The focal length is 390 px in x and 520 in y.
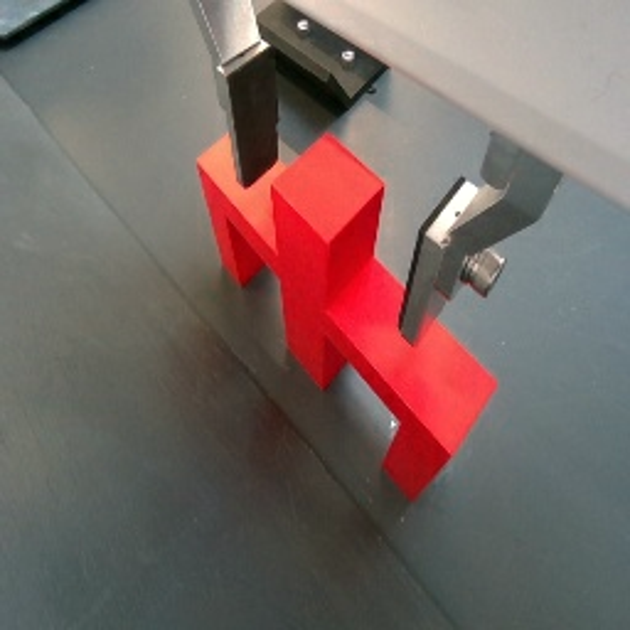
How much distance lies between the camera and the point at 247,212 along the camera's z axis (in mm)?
180

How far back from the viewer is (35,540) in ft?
0.342

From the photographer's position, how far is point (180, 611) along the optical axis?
0.111 metres

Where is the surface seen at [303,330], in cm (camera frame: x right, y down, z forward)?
(-0.2, 0.6, 19.7)

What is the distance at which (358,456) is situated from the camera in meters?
0.204

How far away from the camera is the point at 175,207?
0.895ft

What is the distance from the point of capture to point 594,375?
0.717ft

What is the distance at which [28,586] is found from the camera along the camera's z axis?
0.316 ft

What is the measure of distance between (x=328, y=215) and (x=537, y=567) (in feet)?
0.534

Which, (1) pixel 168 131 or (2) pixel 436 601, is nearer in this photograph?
(2) pixel 436 601

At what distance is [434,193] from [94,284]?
0.221 metres

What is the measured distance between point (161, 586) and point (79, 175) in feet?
0.774

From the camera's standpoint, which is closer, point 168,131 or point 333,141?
point 333,141

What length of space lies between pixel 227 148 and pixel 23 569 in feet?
0.503

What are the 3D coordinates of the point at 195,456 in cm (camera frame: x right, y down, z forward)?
(-4.6, 4.3, 15.6)

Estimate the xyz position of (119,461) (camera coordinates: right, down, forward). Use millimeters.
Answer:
(-67, 39, 135)

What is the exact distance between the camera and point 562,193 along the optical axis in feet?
0.889

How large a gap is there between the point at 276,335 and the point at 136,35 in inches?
10.87

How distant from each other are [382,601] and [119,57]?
0.377m

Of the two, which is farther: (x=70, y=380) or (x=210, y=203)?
(x=210, y=203)

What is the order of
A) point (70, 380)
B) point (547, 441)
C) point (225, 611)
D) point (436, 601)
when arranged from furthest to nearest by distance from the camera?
point (547, 441), point (436, 601), point (70, 380), point (225, 611)

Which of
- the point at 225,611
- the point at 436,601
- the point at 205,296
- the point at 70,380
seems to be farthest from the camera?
the point at 205,296

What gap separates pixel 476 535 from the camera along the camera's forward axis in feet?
0.617
